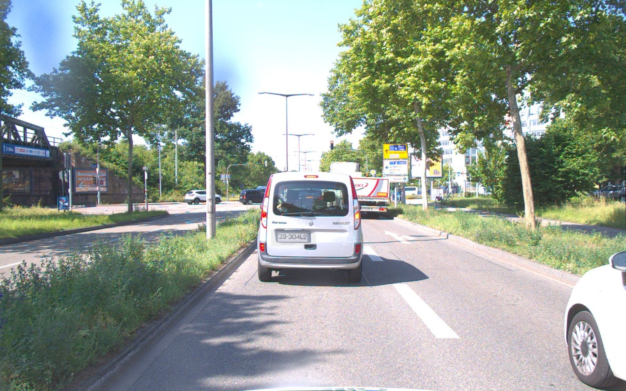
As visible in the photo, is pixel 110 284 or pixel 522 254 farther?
pixel 522 254

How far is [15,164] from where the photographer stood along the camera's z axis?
60.7 meters

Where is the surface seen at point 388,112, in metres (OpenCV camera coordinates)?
(5.36, -5.75, 39.89)

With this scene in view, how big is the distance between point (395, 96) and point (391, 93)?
52cm

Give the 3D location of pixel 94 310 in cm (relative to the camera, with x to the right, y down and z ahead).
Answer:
(-200, 101, 470)

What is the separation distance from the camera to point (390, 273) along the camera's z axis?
9.96 meters

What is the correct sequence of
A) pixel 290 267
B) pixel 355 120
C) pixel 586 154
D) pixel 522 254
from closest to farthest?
pixel 290 267 < pixel 522 254 < pixel 586 154 < pixel 355 120

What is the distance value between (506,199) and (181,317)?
32766 mm

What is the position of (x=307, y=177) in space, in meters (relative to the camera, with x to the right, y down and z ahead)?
(-0.17, -0.23, 8.34)

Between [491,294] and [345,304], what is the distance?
7.64 feet

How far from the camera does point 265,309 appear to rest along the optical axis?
774 cm

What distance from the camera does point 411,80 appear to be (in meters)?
26.5

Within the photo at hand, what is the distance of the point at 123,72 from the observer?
30.1 m

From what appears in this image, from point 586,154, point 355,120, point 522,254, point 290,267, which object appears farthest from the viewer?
point 355,120

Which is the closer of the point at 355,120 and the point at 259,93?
the point at 355,120

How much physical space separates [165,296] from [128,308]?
2.70 ft

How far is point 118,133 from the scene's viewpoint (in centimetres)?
3469

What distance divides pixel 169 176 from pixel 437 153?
46.0 meters

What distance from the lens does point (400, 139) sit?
163ft

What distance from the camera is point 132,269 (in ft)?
21.0

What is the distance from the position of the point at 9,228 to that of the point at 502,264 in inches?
692

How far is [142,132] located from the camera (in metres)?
34.4

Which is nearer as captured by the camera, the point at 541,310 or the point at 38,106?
the point at 541,310
